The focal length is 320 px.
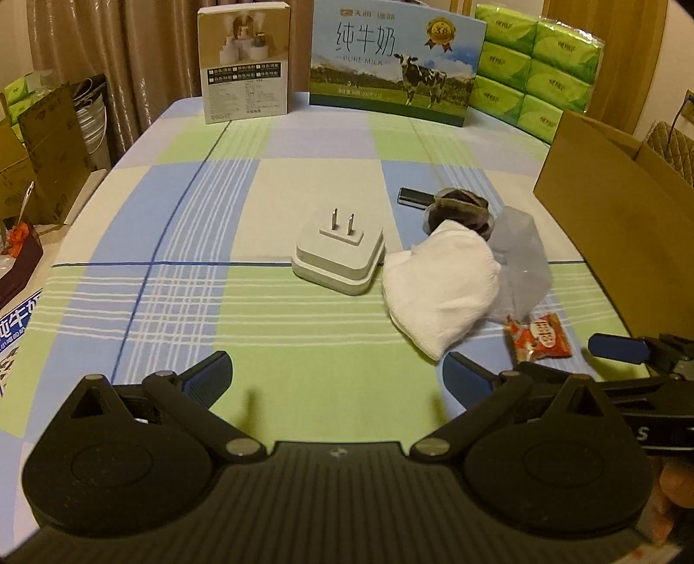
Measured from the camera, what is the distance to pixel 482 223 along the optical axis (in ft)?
0.78

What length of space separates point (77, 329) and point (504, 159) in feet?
1.84

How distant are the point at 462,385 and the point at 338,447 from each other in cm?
7.5

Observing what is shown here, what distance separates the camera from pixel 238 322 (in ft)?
0.71

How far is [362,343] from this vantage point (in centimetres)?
21.2

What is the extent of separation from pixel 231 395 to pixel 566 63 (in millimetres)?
692

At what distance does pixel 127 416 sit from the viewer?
0.203 ft

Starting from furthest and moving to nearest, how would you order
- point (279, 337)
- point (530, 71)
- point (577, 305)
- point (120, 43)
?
1. point (120, 43)
2. point (530, 71)
3. point (577, 305)
4. point (279, 337)

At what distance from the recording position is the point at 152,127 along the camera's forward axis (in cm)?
42.9

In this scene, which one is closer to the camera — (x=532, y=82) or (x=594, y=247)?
(x=594, y=247)

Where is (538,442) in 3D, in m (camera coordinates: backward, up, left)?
(-0.054, -0.036, -0.044)

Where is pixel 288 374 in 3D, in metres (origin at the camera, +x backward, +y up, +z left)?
(-0.193, -0.061, 0.031)

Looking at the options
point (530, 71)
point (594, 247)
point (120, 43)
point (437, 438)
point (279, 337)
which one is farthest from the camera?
point (120, 43)

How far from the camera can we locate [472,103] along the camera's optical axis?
582mm

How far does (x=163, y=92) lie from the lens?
1109 millimetres

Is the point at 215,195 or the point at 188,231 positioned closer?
the point at 188,231

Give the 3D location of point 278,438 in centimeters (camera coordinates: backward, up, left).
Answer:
(-16.4, -9.2, 3.3)

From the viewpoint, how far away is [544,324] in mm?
211

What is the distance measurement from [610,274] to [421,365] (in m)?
0.24

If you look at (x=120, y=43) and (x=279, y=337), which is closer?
(x=279, y=337)

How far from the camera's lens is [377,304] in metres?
0.24

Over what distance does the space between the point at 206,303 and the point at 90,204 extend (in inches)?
9.13
